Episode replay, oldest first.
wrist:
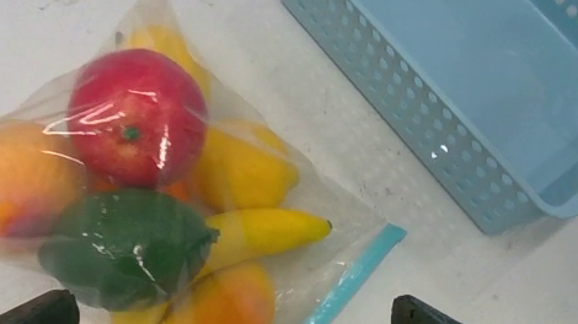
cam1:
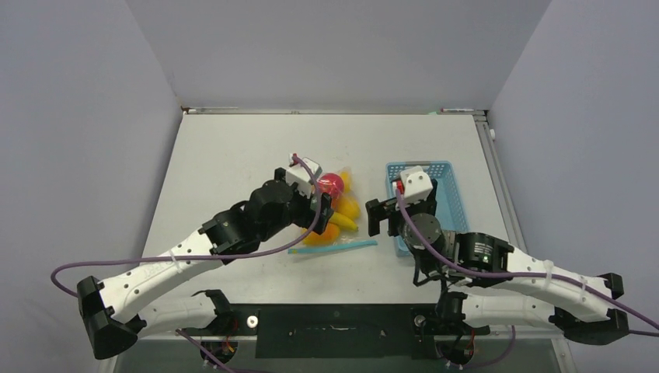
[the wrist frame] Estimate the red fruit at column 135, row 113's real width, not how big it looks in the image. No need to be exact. Roughly 7 centimeters.
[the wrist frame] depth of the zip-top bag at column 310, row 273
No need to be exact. 40 centimeters or so.
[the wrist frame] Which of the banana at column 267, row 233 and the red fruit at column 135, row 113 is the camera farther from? The banana is the farther one.
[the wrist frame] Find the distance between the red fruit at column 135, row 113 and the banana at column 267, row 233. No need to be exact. Roughly 12 centimeters in a straight line.
